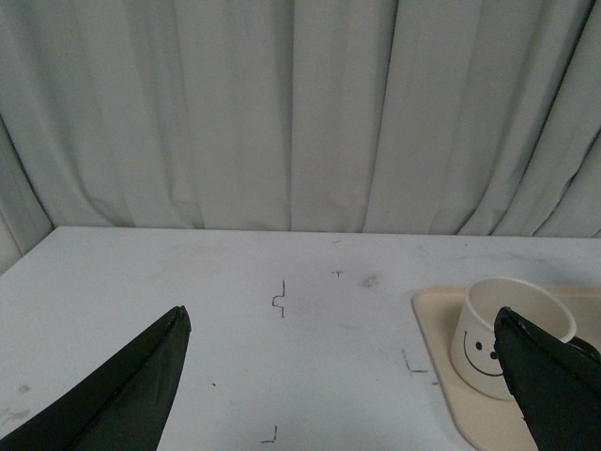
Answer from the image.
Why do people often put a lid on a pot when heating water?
The lid keeps heat in, so the water boils sooner.
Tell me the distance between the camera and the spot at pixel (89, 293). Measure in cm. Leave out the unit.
49.1
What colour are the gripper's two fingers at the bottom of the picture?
Black
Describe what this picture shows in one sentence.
A white mug with a smiley face sits on a beige mat or tray at the right of a marked white tabletop, with a pale curtain behind and two dark gripper fingers in front.
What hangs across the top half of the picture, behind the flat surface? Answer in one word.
Curtain
